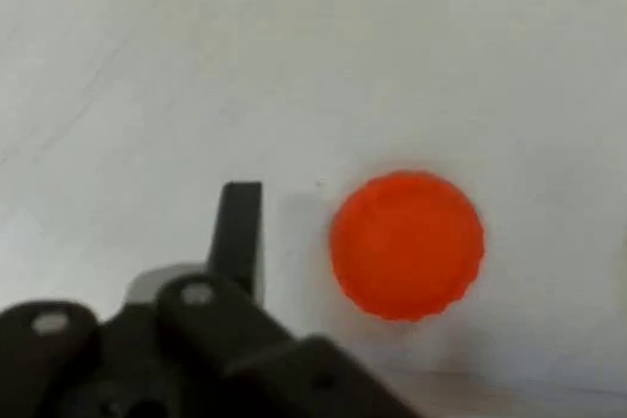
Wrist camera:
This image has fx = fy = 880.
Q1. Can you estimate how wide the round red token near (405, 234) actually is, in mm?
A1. approximately 32 mm

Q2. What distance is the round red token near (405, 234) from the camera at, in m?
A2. approximately 0.181 m

